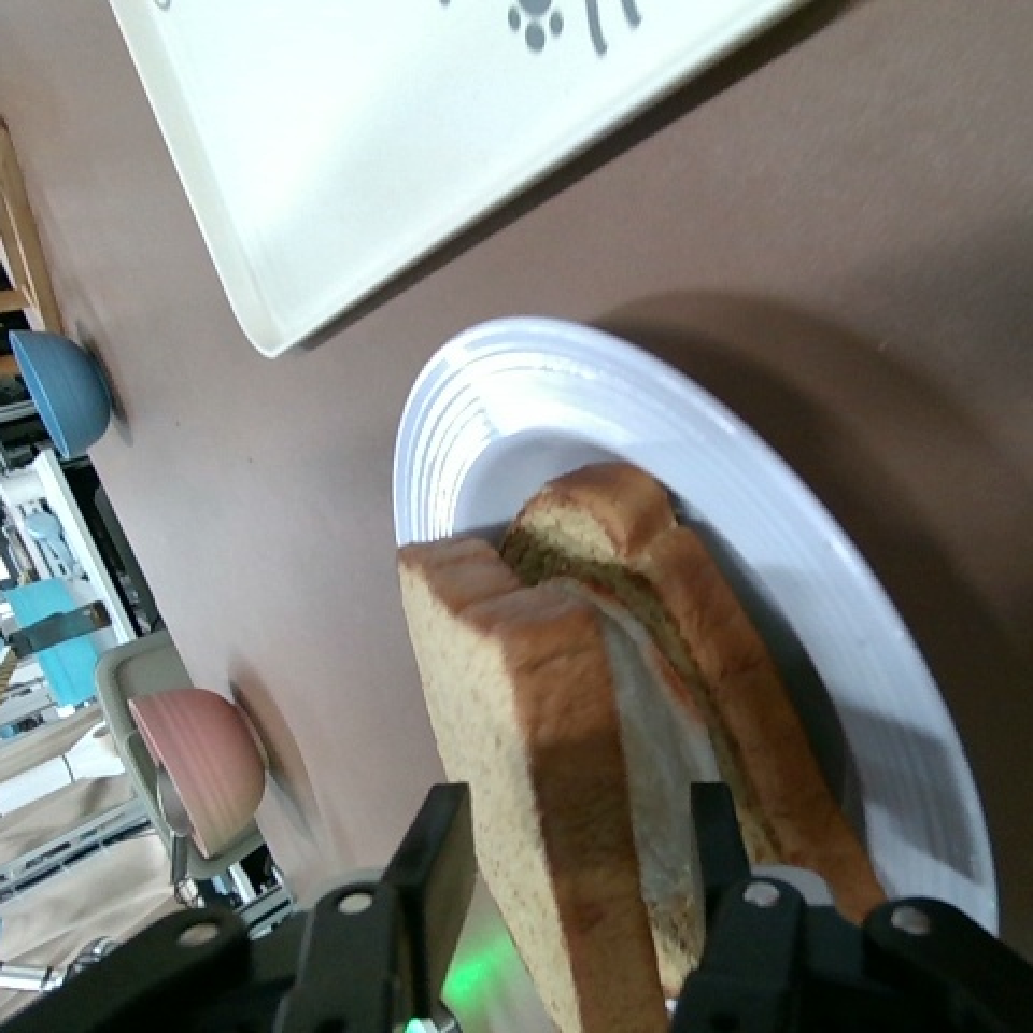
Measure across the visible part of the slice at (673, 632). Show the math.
True span ≈ 12.0 cm
Endpoints: (550, 482), (875, 878)
Apparent span = √((875 − 550)² + (878 − 482)²) = 512 px
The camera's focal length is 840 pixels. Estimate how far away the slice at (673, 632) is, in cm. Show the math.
Depth = focal length × true span ÷ apparent span = 840 × 12.0 ÷ 512 = 19.7 cm
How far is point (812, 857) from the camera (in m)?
0.173
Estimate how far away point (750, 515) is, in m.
0.162
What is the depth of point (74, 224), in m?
0.690
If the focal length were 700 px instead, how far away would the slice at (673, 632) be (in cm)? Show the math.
Depth = focal length × true span ÷ apparent span = 700 × 12.0 ÷ 512 = 16.4 cm
